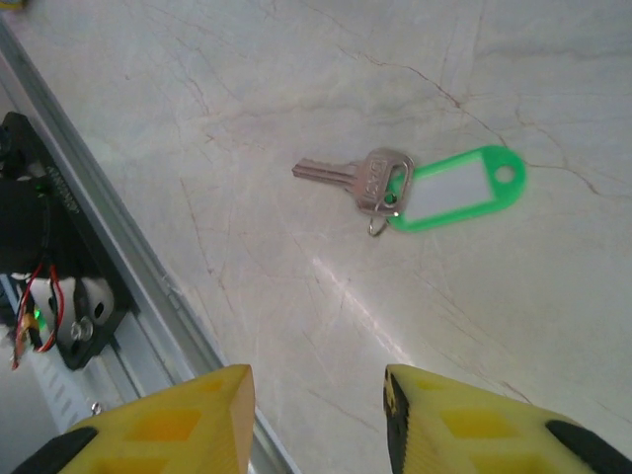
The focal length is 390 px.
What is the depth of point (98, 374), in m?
0.237
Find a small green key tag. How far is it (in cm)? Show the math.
Pixel: (479, 182)
Edge pixels: (447, 159), (463, 218)
Span in pixels = sqrt((463 - 447)**2 + (218 - 159)**2) = 61 px
Physical span ~ 2.1 cm
Depth = focal length * physical span / span in pixels = 390 * 2.1 / 61 = 13.4 cm
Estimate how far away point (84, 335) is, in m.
0.225
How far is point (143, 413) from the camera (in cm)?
6.9
